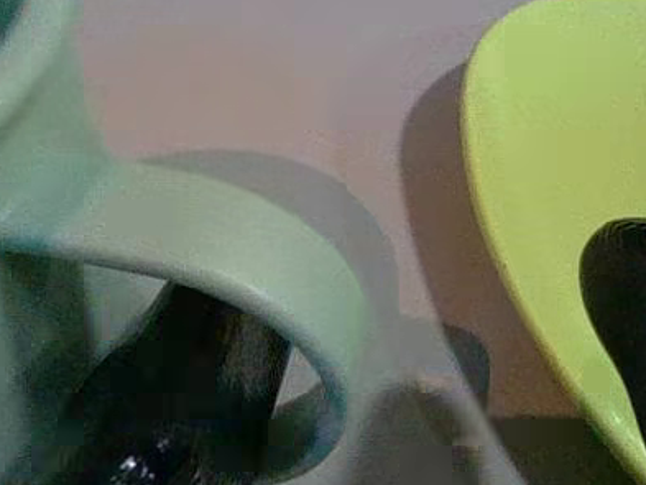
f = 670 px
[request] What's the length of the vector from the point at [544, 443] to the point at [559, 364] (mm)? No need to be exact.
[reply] ~16 mm
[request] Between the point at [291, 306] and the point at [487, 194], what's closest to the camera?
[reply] the point at [291, 306]
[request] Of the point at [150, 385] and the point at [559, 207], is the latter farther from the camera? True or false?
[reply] true
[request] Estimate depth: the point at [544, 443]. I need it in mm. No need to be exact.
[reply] ~120 mm
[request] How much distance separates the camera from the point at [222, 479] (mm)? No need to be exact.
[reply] ~75 mm
